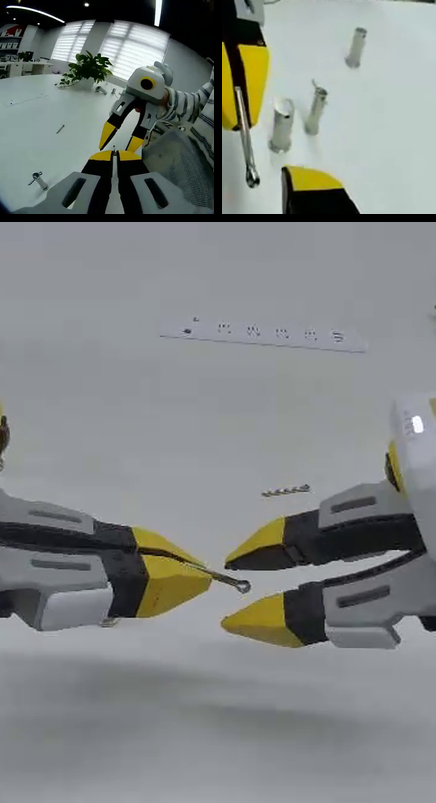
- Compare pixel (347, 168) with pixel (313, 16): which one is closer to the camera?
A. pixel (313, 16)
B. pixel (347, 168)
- B
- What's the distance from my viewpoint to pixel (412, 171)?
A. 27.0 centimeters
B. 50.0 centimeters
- A
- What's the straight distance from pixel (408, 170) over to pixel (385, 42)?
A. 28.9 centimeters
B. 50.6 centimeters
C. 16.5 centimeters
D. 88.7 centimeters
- A
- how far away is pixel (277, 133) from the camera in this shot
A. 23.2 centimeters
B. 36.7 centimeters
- A
